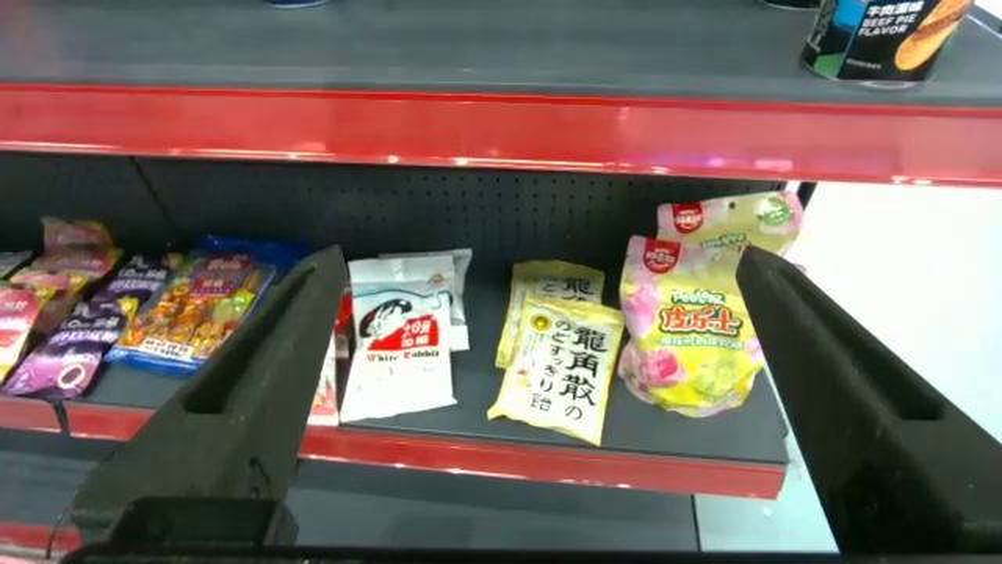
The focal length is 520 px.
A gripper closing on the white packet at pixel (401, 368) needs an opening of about 0.12m.
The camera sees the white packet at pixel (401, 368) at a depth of 0.63m.
